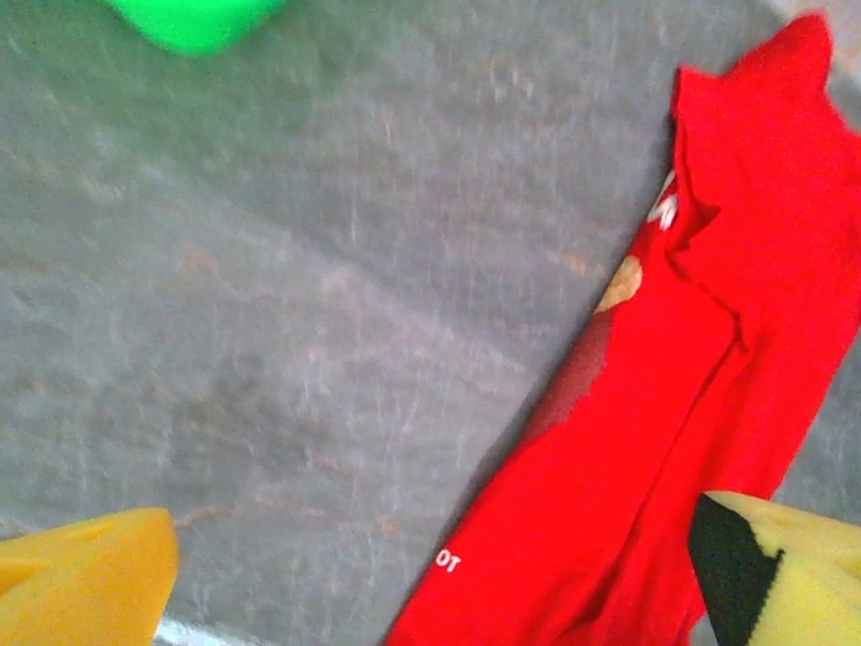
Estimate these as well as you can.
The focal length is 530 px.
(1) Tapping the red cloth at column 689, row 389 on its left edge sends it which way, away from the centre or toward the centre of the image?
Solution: Away from the centre.
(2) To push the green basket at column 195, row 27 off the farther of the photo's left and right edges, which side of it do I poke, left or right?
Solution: Left.
